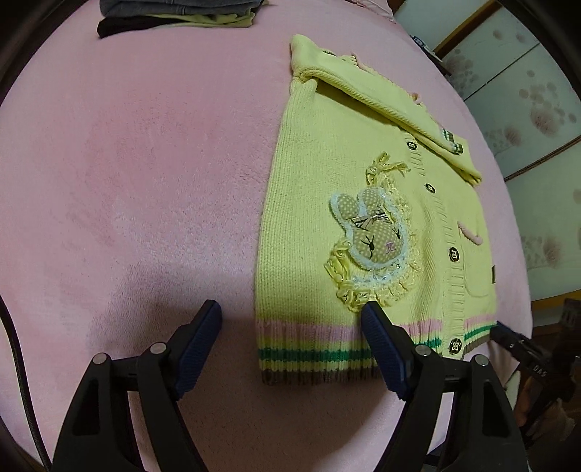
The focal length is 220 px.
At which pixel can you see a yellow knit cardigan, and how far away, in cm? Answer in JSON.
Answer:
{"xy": [320, 203], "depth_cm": 14.1}

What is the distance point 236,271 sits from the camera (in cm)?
12.1

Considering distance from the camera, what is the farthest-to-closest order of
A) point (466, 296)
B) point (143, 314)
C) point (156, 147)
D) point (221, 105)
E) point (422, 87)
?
point (422, 87) → point (466, 296) → point (221, 105) → point (156, 147) → point (143, 314)

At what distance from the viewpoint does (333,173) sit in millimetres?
153

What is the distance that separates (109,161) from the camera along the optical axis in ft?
0.348

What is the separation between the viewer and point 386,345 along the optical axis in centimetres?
8.1

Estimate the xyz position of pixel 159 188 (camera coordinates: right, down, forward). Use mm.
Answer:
(-78, -34, 116)

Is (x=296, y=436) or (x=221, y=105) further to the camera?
(x=221, y=105)

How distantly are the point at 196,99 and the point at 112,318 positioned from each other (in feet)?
0.537

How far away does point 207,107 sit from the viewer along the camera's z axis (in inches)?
5.42

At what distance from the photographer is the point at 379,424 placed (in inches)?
4.56

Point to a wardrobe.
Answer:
[526,108]

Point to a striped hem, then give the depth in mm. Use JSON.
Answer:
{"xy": [312, 352], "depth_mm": 113}

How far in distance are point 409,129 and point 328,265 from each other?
0.210 m

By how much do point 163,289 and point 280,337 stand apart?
0.069 metres

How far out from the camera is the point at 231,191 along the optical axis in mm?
130

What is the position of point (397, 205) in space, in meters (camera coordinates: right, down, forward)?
(0.086, -0.032, 0.161)

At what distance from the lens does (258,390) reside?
0.346ft

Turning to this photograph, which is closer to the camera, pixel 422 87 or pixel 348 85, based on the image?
pixel 348 85

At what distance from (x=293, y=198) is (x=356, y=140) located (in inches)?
3.66
